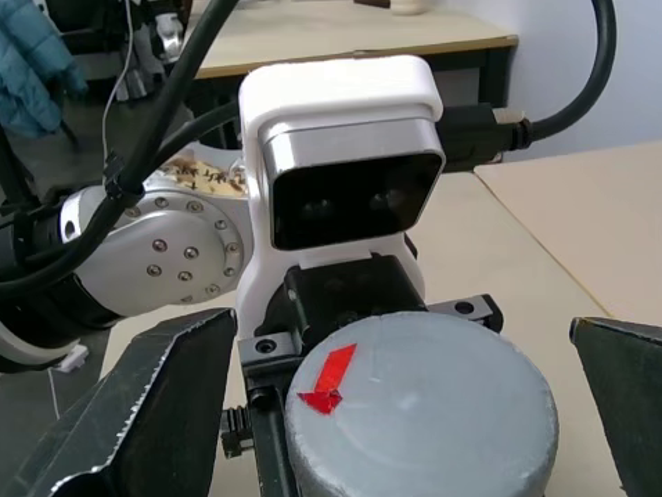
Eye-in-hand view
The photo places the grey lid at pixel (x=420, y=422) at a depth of 84 mm.
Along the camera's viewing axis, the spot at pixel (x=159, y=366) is 71 mm out.
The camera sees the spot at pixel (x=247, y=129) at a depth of 127 mm.
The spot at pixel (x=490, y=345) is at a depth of 97 mm.
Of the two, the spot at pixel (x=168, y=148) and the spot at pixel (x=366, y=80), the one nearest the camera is the spot at pixel (x=366, y=80).
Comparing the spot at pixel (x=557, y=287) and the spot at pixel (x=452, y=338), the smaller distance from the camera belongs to the spot at pixel (x=452, y=338).
